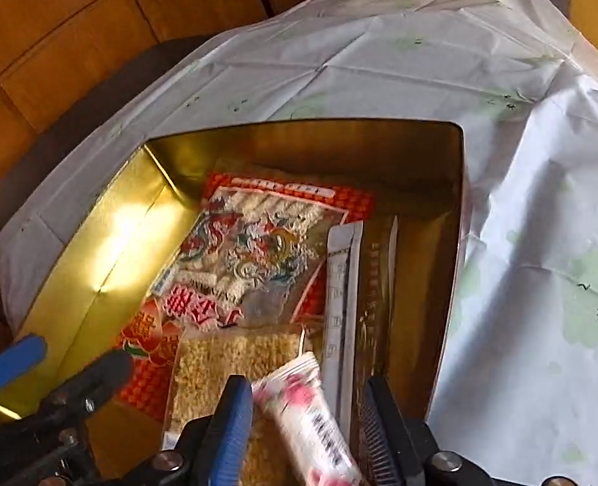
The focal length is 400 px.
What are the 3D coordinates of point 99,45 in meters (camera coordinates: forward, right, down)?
(0.776, -0.473, -0.485)

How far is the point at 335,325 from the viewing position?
0.203m

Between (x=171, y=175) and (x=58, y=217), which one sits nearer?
(x=171, y=175)

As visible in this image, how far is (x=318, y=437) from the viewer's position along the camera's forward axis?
148 millimetres

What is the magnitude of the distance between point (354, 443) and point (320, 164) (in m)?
0.207

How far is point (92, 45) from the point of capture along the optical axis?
29.98 inches

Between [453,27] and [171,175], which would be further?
[453,27]

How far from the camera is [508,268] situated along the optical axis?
0.706 ft

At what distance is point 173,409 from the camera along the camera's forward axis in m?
0.191

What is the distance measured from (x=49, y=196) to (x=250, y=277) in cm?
39.3

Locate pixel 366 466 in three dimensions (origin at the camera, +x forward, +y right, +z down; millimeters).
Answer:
(145, 28, 93)

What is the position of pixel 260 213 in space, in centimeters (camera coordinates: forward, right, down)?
(28.1, -2.7, -2.1)

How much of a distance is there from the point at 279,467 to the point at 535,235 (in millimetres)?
204

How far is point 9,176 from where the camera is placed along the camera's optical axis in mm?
638

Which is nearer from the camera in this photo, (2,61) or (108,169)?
(108,169)

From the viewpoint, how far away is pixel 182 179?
1.198ft

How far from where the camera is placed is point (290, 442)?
150mm

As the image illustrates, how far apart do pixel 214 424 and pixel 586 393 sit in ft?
0.608

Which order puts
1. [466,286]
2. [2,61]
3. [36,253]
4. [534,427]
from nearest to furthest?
1. [534,427]
2. [466,286]
3. [36,253]
4. [2,61]

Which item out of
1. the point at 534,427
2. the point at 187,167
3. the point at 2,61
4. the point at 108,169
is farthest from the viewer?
the point at 2,61

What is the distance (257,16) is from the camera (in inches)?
42.70

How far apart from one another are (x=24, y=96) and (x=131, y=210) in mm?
645

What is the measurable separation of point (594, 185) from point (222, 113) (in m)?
0.381
